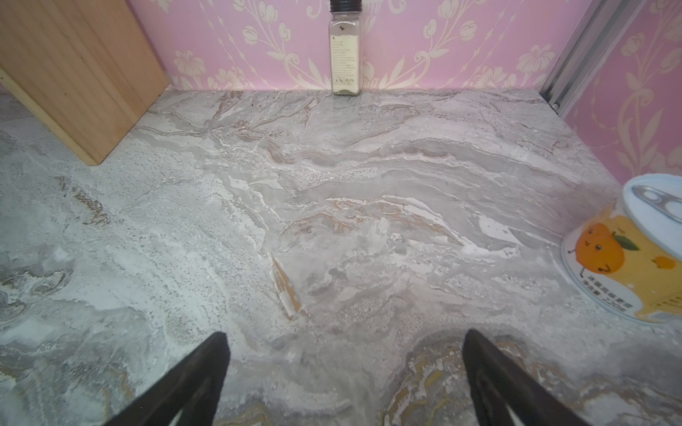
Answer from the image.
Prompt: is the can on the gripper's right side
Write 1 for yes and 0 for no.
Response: 1

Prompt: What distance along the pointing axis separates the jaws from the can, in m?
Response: 0.061

